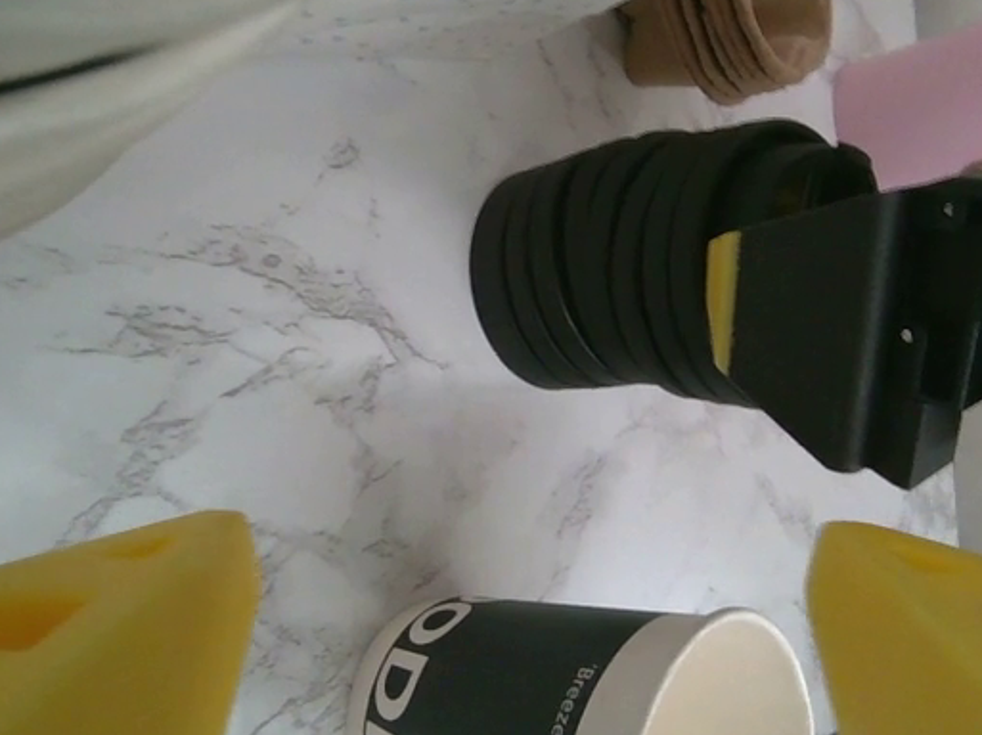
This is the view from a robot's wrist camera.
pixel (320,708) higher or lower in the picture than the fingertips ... Lower
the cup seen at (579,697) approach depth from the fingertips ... 3.3 cm
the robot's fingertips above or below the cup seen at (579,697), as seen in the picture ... Above
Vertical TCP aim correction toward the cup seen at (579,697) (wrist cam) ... Down
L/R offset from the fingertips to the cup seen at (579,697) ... Right 1.0 cm
